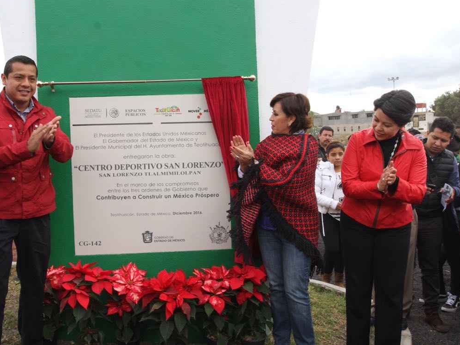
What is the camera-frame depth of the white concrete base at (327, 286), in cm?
445.7
